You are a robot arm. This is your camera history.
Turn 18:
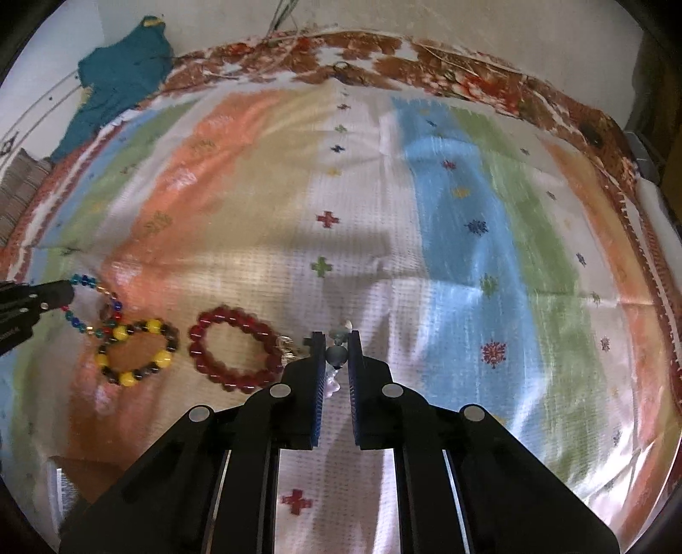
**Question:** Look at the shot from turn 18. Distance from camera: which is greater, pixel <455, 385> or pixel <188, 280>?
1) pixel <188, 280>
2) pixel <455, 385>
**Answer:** 1) pixel <188, 280>

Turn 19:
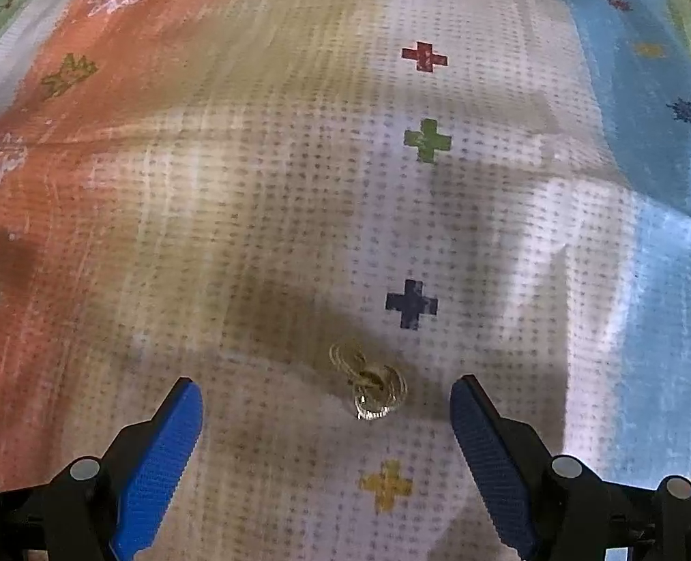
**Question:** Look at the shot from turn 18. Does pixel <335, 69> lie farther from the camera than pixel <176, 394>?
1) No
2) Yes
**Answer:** 2) Yes

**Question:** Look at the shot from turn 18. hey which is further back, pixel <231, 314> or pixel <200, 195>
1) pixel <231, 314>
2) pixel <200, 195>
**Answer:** 2) pixel <200, 195>

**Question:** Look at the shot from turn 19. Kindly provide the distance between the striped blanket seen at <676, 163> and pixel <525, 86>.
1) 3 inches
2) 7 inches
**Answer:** 1) 3 inches

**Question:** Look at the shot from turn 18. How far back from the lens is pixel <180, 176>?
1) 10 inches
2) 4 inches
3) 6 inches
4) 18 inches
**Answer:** 1) 10 inches

